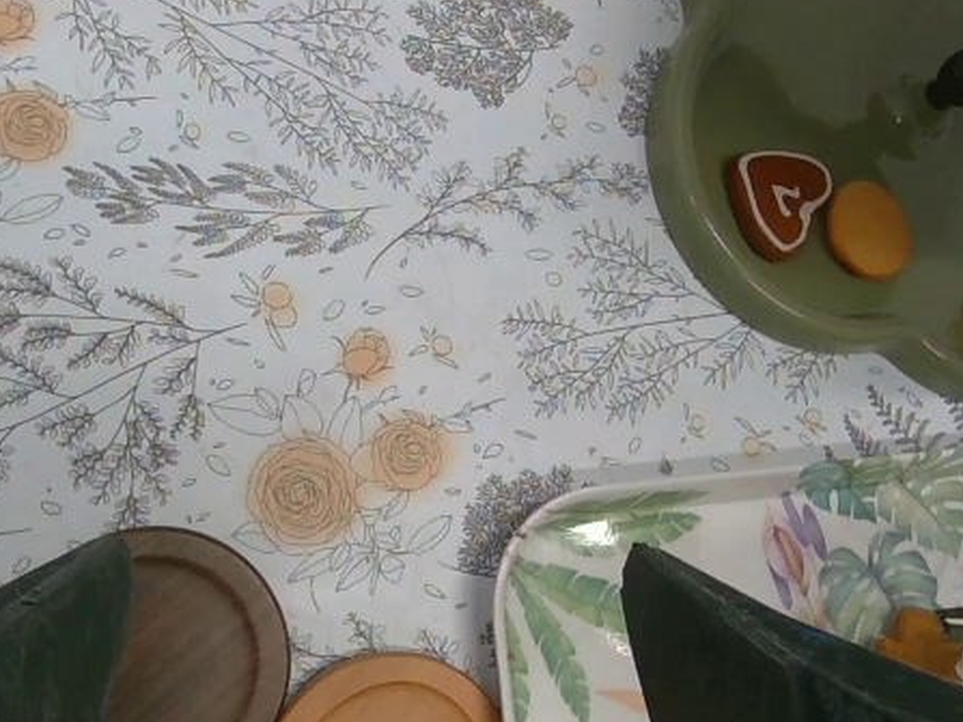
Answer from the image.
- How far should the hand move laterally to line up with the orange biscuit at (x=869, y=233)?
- 208 millimetres right
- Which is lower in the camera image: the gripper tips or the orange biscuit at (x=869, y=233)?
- The gripper tips
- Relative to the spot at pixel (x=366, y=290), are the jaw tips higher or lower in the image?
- Lower
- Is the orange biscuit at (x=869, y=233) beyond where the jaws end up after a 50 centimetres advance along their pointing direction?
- No
